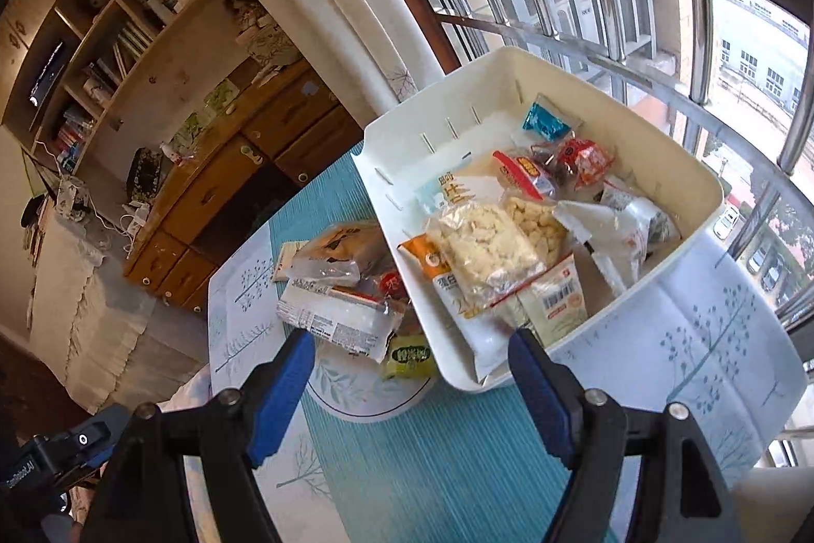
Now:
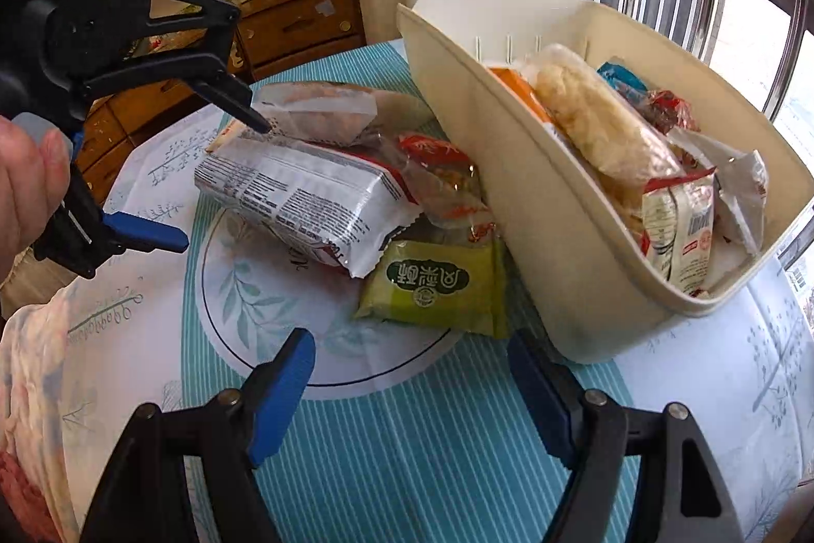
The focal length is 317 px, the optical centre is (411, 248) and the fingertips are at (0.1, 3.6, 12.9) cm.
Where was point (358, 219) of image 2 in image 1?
[370, 335]
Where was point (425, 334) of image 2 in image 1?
[418, 381]
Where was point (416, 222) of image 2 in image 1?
[402, 323]
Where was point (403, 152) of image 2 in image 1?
[382, 290]
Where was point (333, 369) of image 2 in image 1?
[380, 405]
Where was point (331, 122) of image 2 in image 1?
[340, 276]
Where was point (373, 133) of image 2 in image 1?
[365, 276]
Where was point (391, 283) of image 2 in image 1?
[395, 362]
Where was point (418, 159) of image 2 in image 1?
[391, 294]
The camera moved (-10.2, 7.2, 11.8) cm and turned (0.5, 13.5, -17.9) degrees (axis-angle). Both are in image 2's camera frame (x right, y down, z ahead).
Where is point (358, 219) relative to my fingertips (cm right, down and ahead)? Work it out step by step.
Match in image 1: (370, 335)
Lens distortion: small
Corrected for the turn = (370, 335) rotated by (-0.5, -13.5, 17.9) degrees = (263, 314)
Shift in x = 263 - 358 = -95 px
Pixels from centre = 263 - 411 = -148 px
Depth = (focal length · move right - pixels from centre · move ahead) / shift = (317 · (-10.2) - (-148) · 11.8) / (-95) = (-3233.4 - (-1746.4)) / (-95) = -1487 / (-95) = 15.7 cm
Right of the camera = (x - centre x) · depth / focal length = (358 - 411) · 15.7 / 317 = -2.6 cm
Down from the camera = (y - centre y) · depth / focal length = (219 - 248) · 15.7 / 317 = -1.4 cm
From the fingertips = (right, down, depth) - fingertips = (-2.6, -1.4, 15.7) - (0.1, 3.6, 12.9) = (-2.7, -5.0, 2.8) cm
Is that point where the fingertips would close? no
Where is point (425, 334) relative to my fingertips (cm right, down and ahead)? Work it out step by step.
Match in image 1: (418, 381)
Lens distortion: small
Corrected for the turn = (418, 381) rotated by (-0.5, -13.5, 17.9) degrees = (299, 373)
Shift in x = 299 - 425 = -126 px
Pixels from centre = 299 - 411 = -112 px
Depth = (focal length · move right - pixels from centre · move ahead) / shift = (317 · (-10.2) - (-112) · 11.8) / (-126) = (-3233.4 - (-1321.6)) / (-126) = -1911.8 / (-126) = 15.2 cm
Right of the camera = (x - centre x) · depth / focal length = (425 - 411) · 15.2 / 317 = 0.7 cm
Down from the camera = (y - centre y) · depth / focal length = (334 - 248) · 15.2 / 317 = 4.1 cm
From the fingertips = (right, down, depth) - fingertips = (0.7, 4.1, 15.2) - (0.1, 3.6, 12.9) = (0.6, 0.5, 2.3) cm
Is that point where the fingertips would close? no
